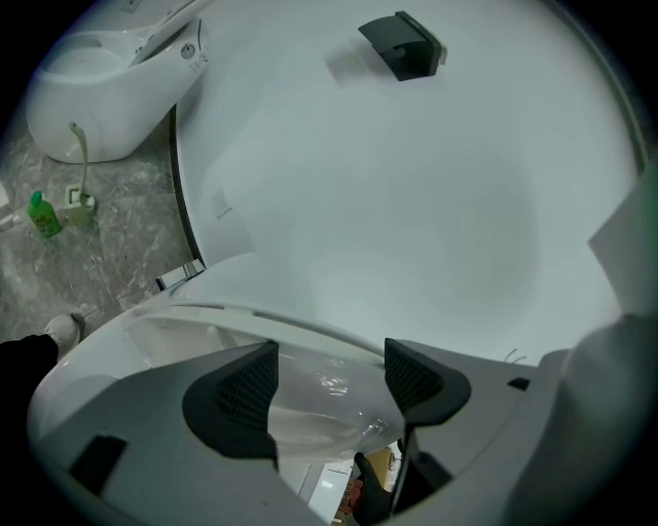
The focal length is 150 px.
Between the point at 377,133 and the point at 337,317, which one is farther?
the point at 337,317

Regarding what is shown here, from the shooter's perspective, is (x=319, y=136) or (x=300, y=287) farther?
(x=300, y=287)

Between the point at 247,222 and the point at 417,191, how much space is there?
0.49m

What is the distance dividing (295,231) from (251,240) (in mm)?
174

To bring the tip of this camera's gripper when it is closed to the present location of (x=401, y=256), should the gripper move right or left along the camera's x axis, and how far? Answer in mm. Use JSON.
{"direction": "right", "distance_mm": 164}

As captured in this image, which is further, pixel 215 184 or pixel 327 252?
pixel 215 184

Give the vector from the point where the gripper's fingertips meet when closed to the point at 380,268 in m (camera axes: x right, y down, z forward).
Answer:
(0.120, -0.041, 0.269)

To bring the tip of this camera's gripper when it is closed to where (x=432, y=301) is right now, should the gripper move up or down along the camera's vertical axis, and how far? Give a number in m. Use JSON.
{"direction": "down", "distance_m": 0.046}

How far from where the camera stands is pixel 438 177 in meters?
0.28

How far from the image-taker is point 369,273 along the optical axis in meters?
0.39

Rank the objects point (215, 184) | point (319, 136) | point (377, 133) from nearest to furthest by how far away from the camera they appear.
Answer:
point (377, 133) < point (319, 136) < point (215, 184)

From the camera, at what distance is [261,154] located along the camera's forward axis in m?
0.38

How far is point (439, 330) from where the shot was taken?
373mm

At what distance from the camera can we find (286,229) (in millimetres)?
428

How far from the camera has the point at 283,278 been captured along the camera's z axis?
478 mm

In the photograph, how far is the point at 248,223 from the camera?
46.3 centimetres

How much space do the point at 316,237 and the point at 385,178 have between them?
0.23 meters

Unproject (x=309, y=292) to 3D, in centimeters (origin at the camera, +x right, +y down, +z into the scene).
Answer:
(-6.2, 8.7, 46.6)

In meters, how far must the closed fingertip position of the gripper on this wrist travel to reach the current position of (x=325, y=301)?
0.36

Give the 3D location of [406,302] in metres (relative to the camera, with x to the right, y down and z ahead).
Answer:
(0.204, 0.104, 0.383)

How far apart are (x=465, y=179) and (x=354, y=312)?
0.45 m

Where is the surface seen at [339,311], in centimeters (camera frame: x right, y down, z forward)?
(2.9, 14.5, 45.6)

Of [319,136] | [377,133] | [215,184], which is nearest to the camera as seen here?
[377,133]

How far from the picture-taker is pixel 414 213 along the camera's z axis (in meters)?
0.32

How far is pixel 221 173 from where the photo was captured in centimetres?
44.2

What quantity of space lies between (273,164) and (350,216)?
10.43 inches

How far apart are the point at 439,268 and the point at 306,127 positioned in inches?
19.35
